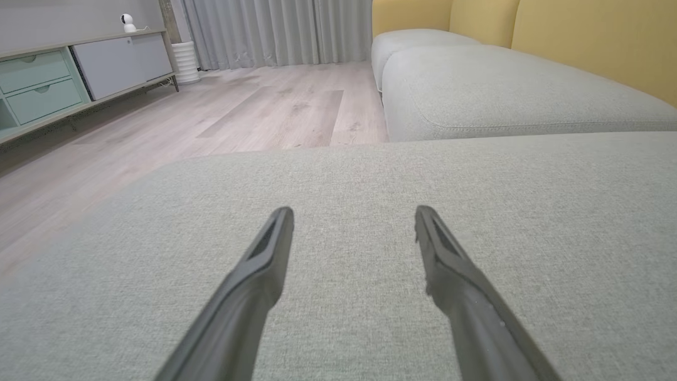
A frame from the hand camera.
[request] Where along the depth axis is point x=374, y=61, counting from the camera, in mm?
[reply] The camera is 2093 mm from point x=374, y=61.
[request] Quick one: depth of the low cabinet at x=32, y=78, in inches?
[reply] About 59.3 in from the camera.
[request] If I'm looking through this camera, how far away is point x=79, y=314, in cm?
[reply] 21.0 cm, roughly.
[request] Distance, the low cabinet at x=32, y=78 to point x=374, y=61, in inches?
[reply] About 74.3 in.
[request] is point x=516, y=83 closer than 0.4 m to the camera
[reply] no
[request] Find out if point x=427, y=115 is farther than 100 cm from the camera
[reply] no
